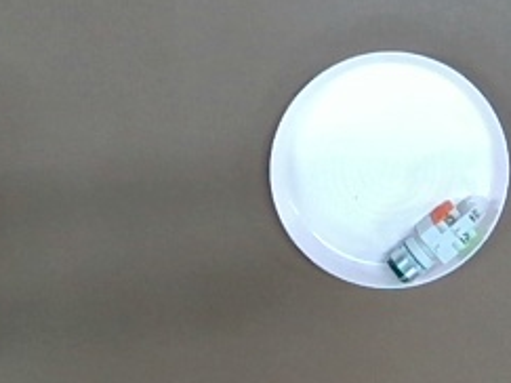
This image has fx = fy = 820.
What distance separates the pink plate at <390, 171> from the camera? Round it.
It's 64cm away.
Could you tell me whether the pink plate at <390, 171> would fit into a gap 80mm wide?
no
